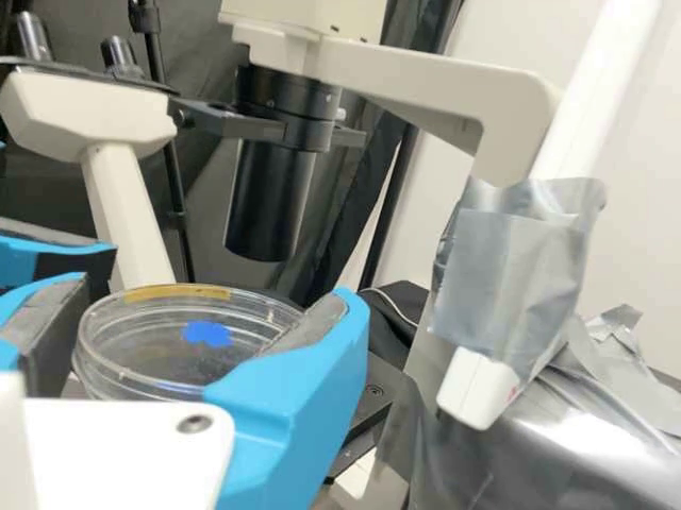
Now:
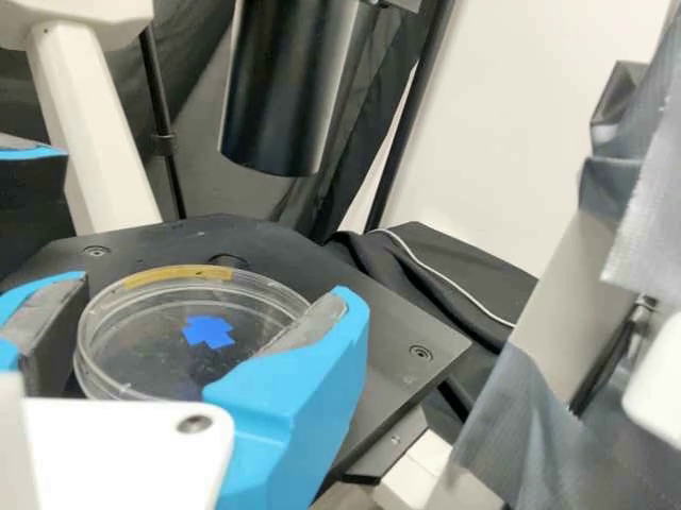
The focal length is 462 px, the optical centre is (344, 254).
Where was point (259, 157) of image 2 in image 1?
[250, 250]
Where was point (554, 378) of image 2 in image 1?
[427, 394]
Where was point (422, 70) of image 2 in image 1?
[406, 146]
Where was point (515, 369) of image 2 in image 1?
[408, 390]
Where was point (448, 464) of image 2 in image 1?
[375, 462]
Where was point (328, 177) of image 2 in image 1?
[324, 241]
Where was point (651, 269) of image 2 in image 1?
[448, 326]
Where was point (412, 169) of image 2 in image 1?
[400, 232]
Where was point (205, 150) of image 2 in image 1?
[214, 218]
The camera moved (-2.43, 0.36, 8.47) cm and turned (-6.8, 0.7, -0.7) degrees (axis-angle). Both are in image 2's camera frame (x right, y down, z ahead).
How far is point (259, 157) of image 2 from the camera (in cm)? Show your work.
In image 1: (250, 250)
Lens distortion: small
With the camera's turn undone = (250, 250) rotated by (6.8, -0.7, 0.7) degrees = (244, 194)
Shift in y = 194 - 157 = 37 px
Pixels from centre = 194 - 254 = -60 px
Depth = (focal length * move down - pixels from centre * move ahead) / shift = (462 * 0.36 - (-60) * 8.47) / 37 = (166.32 - (-508.2)) / 37 = 674.52 / 37 = 18.2 cm
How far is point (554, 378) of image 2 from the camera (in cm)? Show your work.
In image 1: (427, 394)
Lens distortion: small
With the camera's turn undone = (427, 394) rotated by (6.8, -0.7, 0.7) degrees = (418, 337)
Shift in x = 418 - 554 = -136 px
Pixels from centre = 418 - 344 = 74 px
Depth = (focal length * move right - pixels from centre * move ahead) / shift = (462 * (-2.43) - 74 * 8.47) / (-136) = (-1122.66 - 626.78) / (-136) = -1749.44 / (-136) = 12.9 cm
